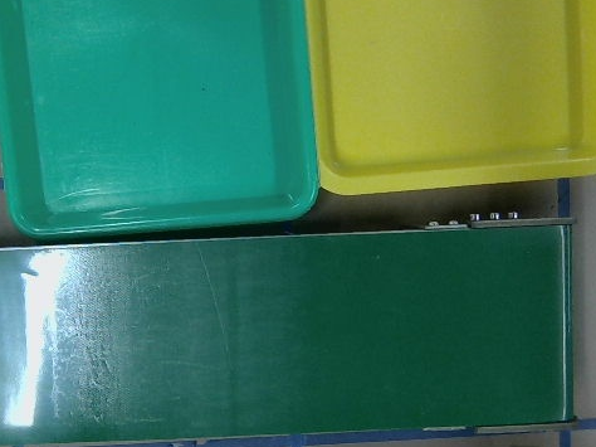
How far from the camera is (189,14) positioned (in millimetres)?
487

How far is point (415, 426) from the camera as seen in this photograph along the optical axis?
44.2 cm

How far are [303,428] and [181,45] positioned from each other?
0.325 m

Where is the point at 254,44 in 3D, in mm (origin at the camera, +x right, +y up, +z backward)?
(-36, 148, -489)

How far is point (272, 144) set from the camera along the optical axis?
492mm

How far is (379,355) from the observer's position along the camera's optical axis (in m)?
0.440

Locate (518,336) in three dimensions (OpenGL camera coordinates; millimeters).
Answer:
(168, -86, -442)

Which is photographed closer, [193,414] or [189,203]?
[193,414]

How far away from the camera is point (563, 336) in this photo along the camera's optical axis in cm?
44.3

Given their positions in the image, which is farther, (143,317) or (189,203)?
(189,203)

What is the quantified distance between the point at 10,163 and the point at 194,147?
0.485 ft

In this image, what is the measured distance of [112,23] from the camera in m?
0.486

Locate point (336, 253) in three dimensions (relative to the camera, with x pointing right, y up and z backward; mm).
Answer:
(29, -23, -436)

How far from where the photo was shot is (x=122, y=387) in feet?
1.441

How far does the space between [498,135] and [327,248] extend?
187mm

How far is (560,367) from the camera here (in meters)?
0.444

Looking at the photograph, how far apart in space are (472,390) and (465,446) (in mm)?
99

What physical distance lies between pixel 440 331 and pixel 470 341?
0.025 metres

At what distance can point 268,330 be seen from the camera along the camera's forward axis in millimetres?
438

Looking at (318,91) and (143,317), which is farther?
(318,91)

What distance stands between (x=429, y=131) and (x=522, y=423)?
246 mm
